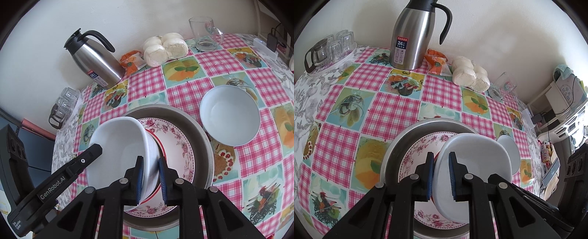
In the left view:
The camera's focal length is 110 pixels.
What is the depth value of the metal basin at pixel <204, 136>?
6.1 inches

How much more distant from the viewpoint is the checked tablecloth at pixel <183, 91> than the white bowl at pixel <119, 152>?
3.9 inches

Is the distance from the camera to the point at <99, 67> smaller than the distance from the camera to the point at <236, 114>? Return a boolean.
False

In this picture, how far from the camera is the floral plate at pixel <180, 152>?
7.2 inches

